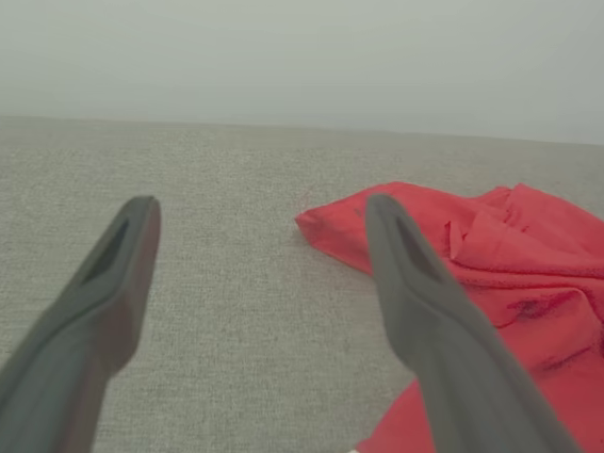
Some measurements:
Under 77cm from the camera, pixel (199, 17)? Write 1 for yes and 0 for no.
1

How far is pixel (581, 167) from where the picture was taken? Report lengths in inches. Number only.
18.1

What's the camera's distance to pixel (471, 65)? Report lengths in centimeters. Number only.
63.0

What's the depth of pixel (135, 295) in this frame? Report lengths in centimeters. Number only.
8.5

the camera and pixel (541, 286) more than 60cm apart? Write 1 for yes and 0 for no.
0

